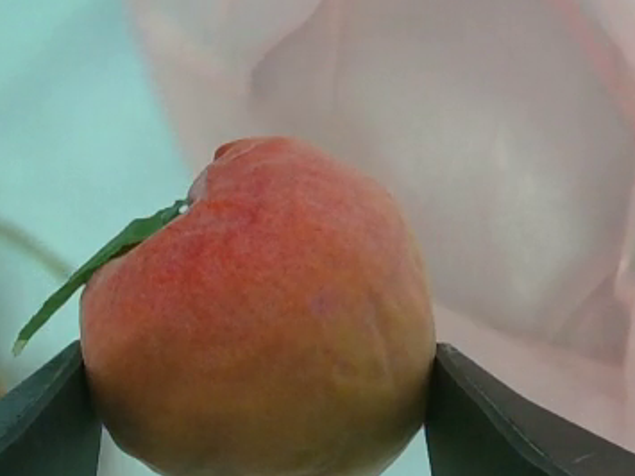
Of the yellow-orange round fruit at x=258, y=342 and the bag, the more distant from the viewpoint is the bag.
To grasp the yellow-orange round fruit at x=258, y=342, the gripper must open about 7 cm.
